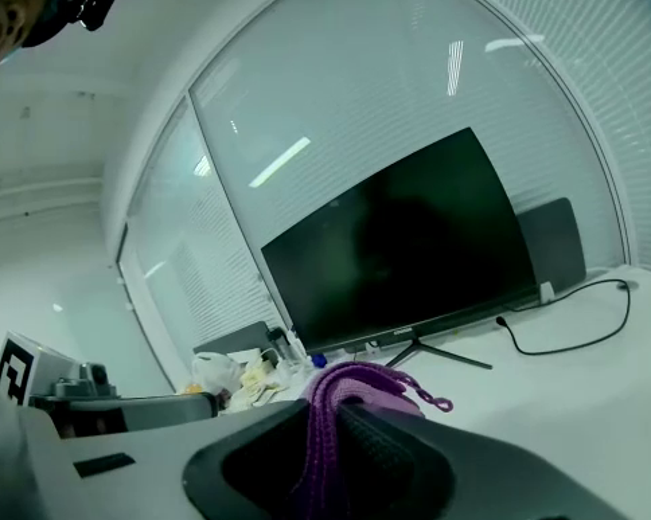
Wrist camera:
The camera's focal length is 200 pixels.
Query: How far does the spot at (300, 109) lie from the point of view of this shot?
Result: 26.8 inches
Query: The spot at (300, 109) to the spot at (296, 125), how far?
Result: 2.5 inches
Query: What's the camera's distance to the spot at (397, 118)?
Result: 22.1 inches
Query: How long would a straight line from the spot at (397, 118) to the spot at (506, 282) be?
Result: 21.4 inches
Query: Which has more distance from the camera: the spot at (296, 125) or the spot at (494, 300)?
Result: The spot at (296, 125)
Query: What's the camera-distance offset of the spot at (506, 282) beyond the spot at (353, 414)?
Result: 10.3 inches
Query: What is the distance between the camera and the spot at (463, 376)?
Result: 13.0 inches
